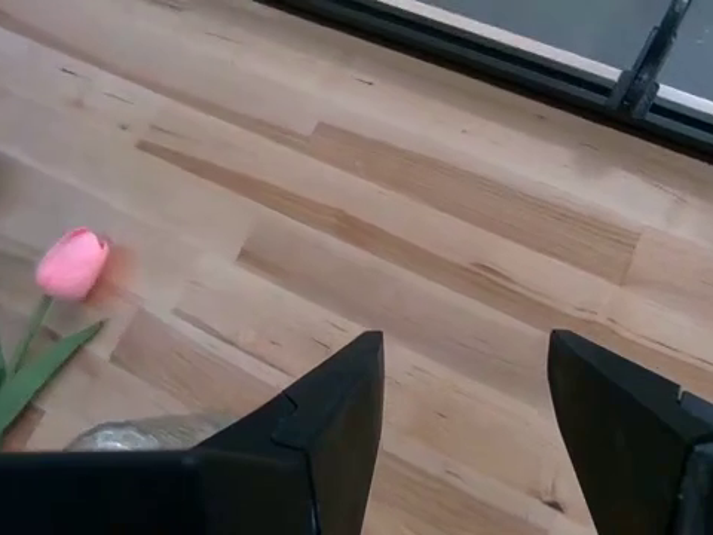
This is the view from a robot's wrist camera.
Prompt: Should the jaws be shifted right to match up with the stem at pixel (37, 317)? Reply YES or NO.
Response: NO.

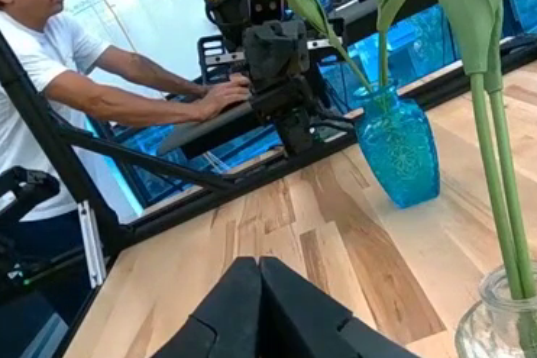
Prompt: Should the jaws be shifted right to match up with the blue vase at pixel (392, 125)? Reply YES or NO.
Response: YES.

